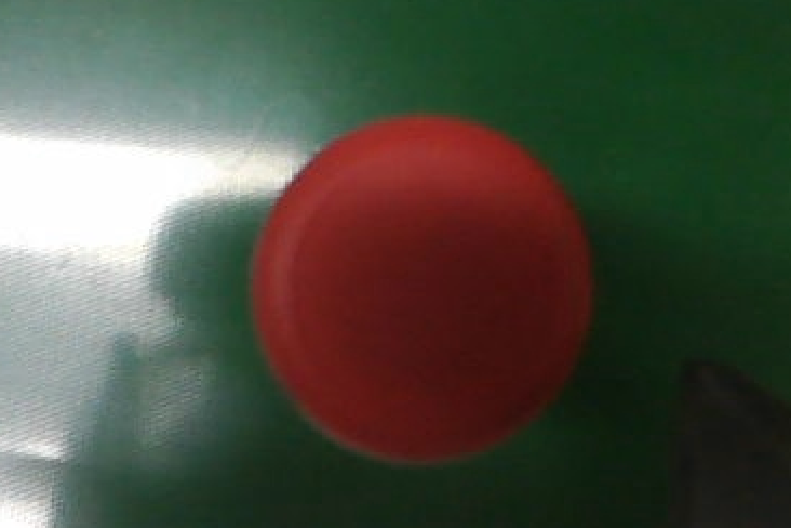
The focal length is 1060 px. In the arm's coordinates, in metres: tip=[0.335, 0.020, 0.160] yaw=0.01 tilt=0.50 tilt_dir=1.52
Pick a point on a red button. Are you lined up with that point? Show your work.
Red button: pixel (420, 295)
Where the gripper would land: (337, 443)
Offset right in the image ≈ 0.010 m
Offset up in the image ≈ 0.018 m
Image right, in the arm's axes = (cos(yaw), sin(yaw)) = (cos(0.01), sin(0.01)) = (1.000, 0.010)
Image up, in the arm's axes = (-sin(yaw), cos(yaw)) = (-0.010, 1.000)
Move = offset right * image right + offset up * image up = 0.010 * (1.000, 0.010) + 0.018 * (-0.010, 1.000) = (0.010, 0.018) m
Goal = tip + move = (0.335, 0.020) + (0.010, 0.018) = (0.345, 0.038) m
Length of the move = sqrt(0.010^2 + 0.018^2) = 0.021 m
Lined up (within 0.02 m)? 0.021 >= 0.02, so no
